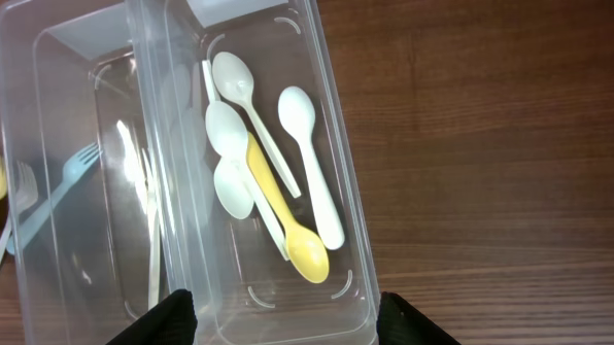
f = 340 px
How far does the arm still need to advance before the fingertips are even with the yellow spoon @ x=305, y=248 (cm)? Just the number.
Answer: 17.4
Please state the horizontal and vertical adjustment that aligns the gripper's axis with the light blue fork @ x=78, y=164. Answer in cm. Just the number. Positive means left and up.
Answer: (23.0, -6.1)
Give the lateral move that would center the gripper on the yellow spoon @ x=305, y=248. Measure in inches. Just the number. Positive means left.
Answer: -0.7
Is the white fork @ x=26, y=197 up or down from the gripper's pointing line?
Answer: down
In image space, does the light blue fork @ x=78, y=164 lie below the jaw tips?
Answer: no
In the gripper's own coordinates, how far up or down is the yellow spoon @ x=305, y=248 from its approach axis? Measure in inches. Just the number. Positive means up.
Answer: -4.1
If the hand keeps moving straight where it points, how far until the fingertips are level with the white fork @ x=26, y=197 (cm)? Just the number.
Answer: 26.1
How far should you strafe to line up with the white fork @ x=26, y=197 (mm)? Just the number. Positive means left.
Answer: 296
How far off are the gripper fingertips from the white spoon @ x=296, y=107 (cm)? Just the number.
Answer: 23.8
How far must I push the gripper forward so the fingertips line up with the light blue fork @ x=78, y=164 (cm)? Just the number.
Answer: 26.9
